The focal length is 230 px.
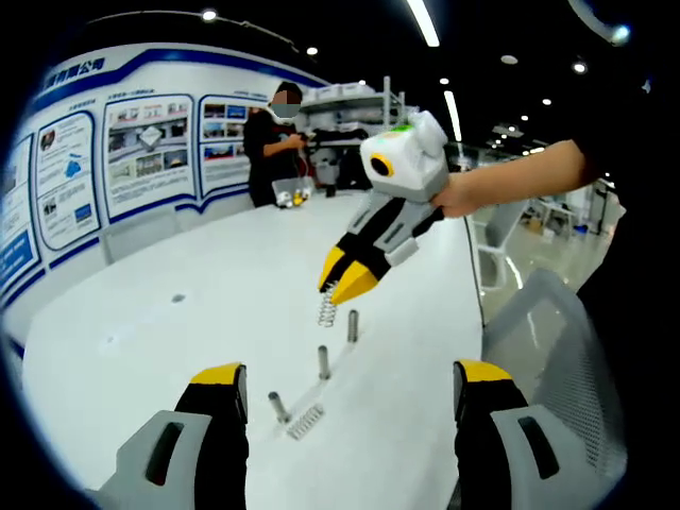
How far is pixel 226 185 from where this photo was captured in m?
2.140

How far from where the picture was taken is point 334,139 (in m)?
2.294

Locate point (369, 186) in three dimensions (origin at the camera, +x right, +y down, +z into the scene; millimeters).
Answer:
(248, -778, 2275)

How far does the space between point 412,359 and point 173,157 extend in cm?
235.5

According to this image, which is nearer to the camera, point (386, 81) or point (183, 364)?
point (183, 364)

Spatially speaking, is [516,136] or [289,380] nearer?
[289,380]

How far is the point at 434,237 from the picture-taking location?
2.681ft

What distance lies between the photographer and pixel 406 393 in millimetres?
253

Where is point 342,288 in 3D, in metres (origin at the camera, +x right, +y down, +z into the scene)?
(-0.003, 0.027, 0.211)

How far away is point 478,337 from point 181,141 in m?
2.485

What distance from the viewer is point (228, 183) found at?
2149mm

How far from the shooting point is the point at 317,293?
0.469m

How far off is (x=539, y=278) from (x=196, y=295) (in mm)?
682

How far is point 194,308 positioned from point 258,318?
0.520 ft

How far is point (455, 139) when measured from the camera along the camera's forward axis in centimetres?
442.3

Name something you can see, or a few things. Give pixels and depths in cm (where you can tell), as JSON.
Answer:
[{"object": "person", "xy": [271, 143], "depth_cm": 137.8}, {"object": "grey mesh chair", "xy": [574, 362]}]

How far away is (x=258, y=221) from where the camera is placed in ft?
3.279

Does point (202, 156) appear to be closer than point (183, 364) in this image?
No
